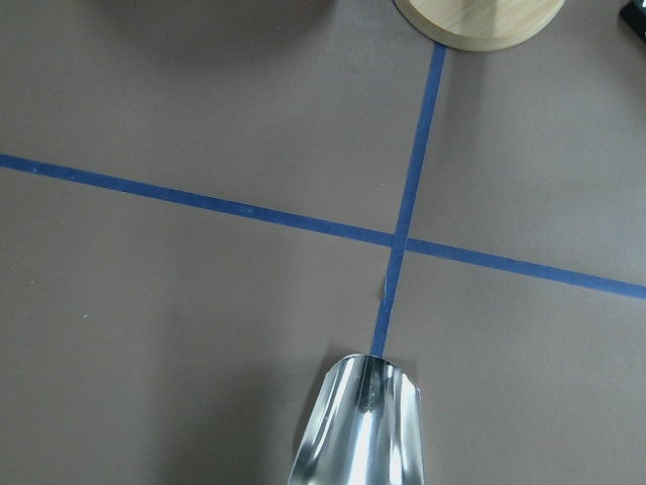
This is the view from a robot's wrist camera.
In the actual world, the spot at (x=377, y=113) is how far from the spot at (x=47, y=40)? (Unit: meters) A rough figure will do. 0.26 m.
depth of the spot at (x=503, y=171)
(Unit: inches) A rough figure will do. 14 in.
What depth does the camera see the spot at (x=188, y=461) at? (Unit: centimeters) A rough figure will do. 35 cm.
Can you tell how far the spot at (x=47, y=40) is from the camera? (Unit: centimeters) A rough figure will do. 36 cm.
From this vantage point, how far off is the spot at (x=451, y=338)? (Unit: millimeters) 359 mm.
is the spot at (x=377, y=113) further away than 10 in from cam Yes.
